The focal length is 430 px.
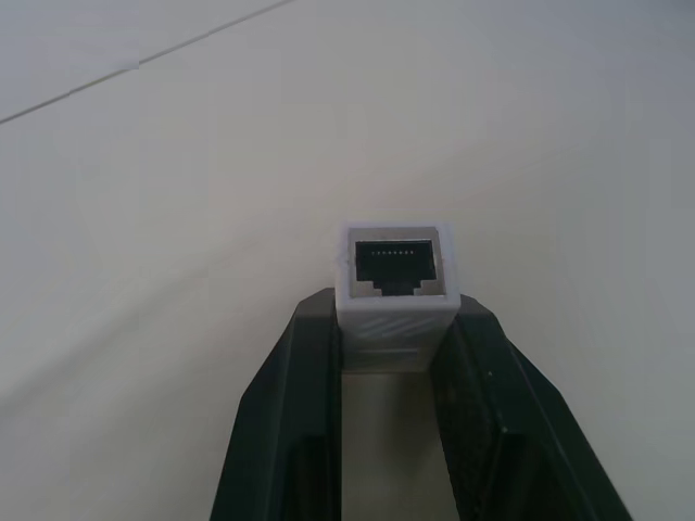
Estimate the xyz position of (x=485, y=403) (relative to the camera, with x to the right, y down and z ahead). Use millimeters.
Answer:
(20, 20, 62)

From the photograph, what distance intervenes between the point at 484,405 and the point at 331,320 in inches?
1.12

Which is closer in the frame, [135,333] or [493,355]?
[493,355]

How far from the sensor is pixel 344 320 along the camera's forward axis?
0.076 metres

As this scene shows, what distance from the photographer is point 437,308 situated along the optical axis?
7.4cm

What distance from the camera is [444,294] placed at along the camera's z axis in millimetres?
74

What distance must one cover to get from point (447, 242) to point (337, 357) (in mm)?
29

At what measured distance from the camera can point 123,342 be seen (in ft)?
0.340

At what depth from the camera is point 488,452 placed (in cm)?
6.1

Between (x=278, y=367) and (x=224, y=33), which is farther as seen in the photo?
(x=224, y=33)

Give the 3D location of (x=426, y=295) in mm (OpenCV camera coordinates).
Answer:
(14, 6, 74)

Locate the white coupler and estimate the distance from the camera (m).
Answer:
(394,293), 0.076 m

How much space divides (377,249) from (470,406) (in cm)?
3.0

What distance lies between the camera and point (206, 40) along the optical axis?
0.617ft

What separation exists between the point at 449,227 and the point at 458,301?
1.4cm

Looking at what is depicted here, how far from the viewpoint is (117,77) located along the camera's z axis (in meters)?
0.173

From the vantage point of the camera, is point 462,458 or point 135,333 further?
point 135,333

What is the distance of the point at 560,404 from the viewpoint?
62 mm
